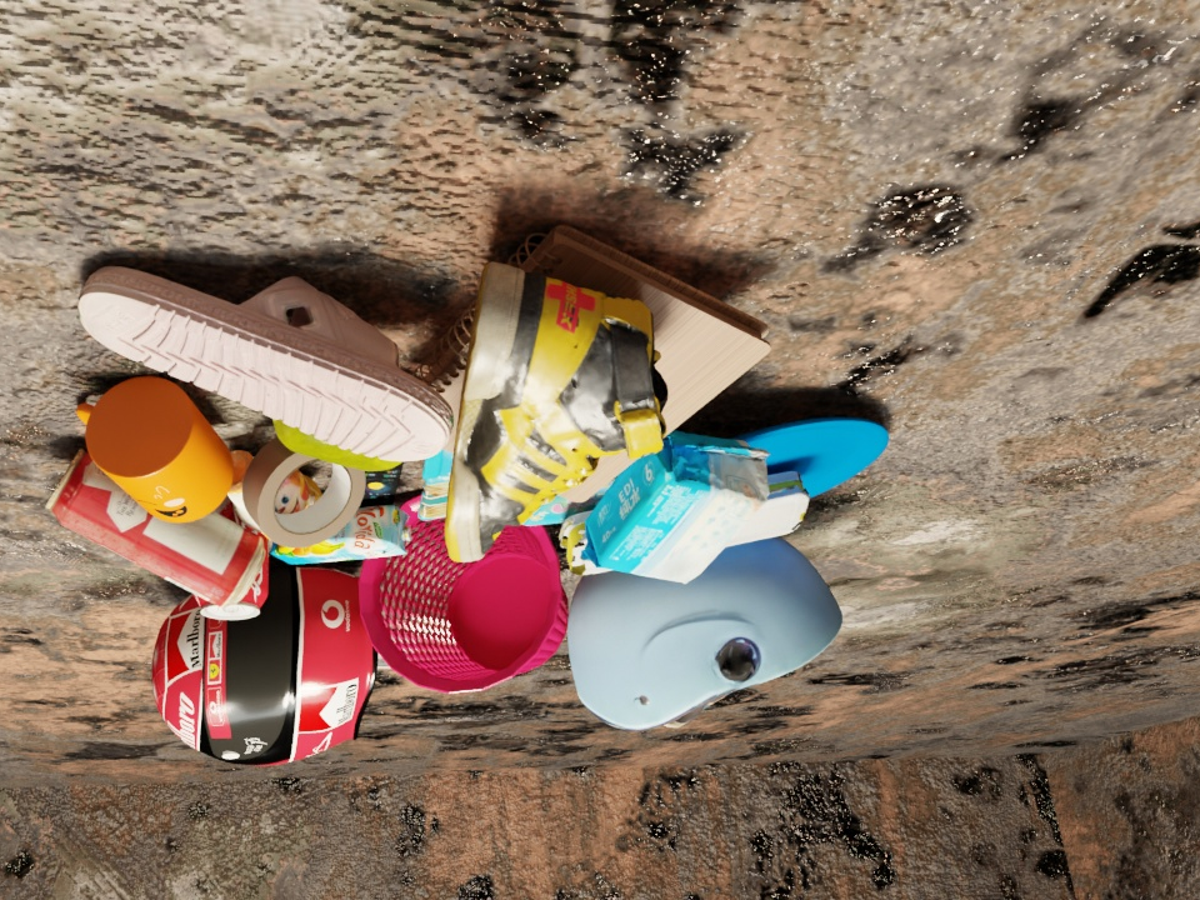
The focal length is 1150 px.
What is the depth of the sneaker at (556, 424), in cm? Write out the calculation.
Edge pixels: (487, 264), (487, 551)
Actual size parallel to the image plane ≈ 17.7 cm
Size in the image = 551 - 264 = 287 px
Distance from the camera = focal length · actual size / size in the image = 1150 · 17.7 / 287 = 70.9 cm
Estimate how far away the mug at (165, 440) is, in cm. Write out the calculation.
Edge pixels: (111, 387), (207, 515)
Actual size parallel to the image plane ≈ 11.7 cm
Size in the image = √((207 - 111)² + (515 - 387)²) = 160 px
Distance from the camera = focal length · actual size / size in the image = 1150 · 11.7 / 160 = 84.1 cm
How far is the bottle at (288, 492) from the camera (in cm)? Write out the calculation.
Edge pixels: (227, 494), (321, 493)
Actual size parallel to the image plane ≈ 7.7 cm
Size in the image = √((321 - 227)² + (494 - 493)²) = 94 px
Distance from the camera = focal length · actual size / size in the image = 1150 · 7.7 / 94 = 94.2 cm
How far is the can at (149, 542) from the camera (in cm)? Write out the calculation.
Edge pixels: (62, 479), (268, 588)
Actual size parallel to the image plane ≈ 18.9 cm
Size in the image = √((268 - 62)² + (588 - 479)²) = 233 px
Distance from the camera = focal length · actual size / size in the image = 1150 · 18.9 / 233 = 93.3 cm
